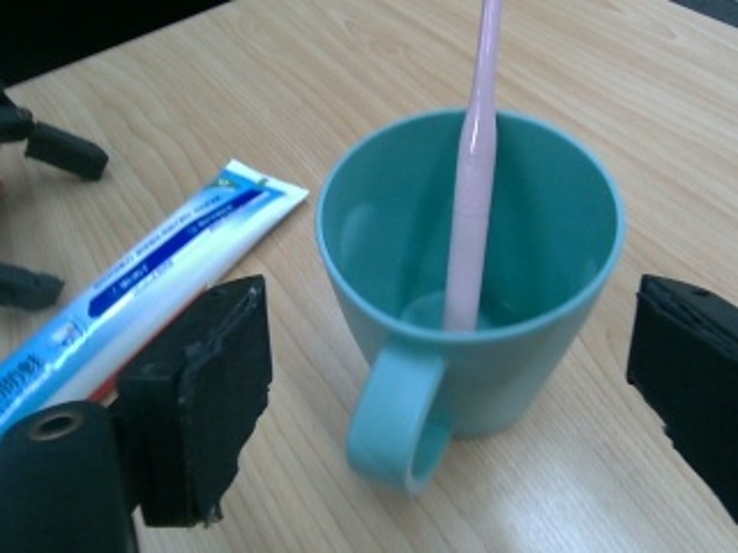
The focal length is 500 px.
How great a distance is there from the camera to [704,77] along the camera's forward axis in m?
0.312

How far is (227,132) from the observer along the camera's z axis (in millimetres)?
342

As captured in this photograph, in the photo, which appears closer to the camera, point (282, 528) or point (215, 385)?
point (215, 385)

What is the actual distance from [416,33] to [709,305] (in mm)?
363

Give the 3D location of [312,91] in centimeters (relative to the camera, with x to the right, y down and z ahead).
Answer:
(-3.9, -13.1, 35.7)

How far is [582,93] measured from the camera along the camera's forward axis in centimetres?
31.8

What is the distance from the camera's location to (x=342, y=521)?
0.189 m

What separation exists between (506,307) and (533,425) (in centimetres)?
5.3

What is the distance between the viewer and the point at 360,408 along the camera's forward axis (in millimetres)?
120

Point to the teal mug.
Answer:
[543,252]

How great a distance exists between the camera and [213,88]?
37.6 cm

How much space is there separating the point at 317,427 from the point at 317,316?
55mm

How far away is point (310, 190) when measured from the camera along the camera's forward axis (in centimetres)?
29.8

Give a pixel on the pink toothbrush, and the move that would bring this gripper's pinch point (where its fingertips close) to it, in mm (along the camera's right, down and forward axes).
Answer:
[476, 162], offset (17, -45, 47)

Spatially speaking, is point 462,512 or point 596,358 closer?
point 462,512

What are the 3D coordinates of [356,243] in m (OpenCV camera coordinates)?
(-0.004, -0.012, 0.179)

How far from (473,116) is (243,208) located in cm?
15.3

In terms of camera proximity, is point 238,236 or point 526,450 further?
point 238,236

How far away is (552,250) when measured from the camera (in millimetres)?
180
